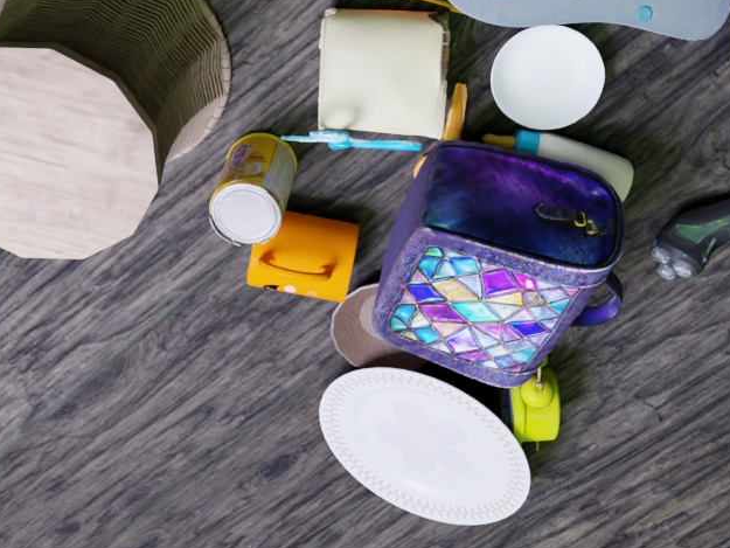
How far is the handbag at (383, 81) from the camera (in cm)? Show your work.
Edges: (319, 71), (448, 71)
Physical size ≈ 11.6 cm
Size in pixels = 448 - 319 = 129 px
Focal length ≈ 1070 px
Distance = focal length × physical size / size in pixels = 1070 × 11.6 / 129 = 96.2 cm
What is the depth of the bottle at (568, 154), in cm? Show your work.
Edges: (484, 134), (628, 195)
Physical size ≈ 14.8 cm
Size in pixels = √((628 - 484)² + (195 - 134)²) = 156 px
Distance = focal length × physical size / size in pixels = 1070 × 14.8 / 156 = 101.5 cm
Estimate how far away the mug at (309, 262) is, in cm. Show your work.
Edges: (251, 249), (352, 269)
Physical size ≈ 10.0 cm
Size in pixels = √((352 - 251)² + (269 - 249)²) = 103 px
Distance = focal length × physical size / size in pixels = 1070 × 10.0 / 103 = 103.9 cm
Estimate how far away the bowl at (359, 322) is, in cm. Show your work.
Edges: (362, 286), (415, 370)
Physical size ≈ 10.4 cm
Size in pixels = √((415 - 362)² + (370 - 286)²) = 99 px
Distance = focal length × physical size / size in pixels = 1070 × 10.4 / 99 = 112.4 cm
